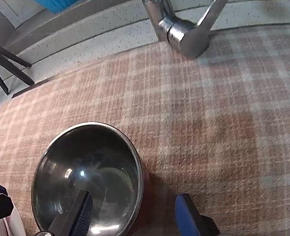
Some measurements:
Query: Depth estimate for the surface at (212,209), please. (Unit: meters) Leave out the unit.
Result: 0.161
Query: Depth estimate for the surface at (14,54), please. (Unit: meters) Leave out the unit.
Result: 0.442
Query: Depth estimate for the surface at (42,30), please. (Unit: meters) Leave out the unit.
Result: 0.428
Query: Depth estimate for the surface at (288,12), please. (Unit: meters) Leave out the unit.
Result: 0.289
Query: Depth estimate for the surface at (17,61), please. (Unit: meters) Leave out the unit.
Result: 0.452
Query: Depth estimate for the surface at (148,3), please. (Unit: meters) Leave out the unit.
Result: 0.243
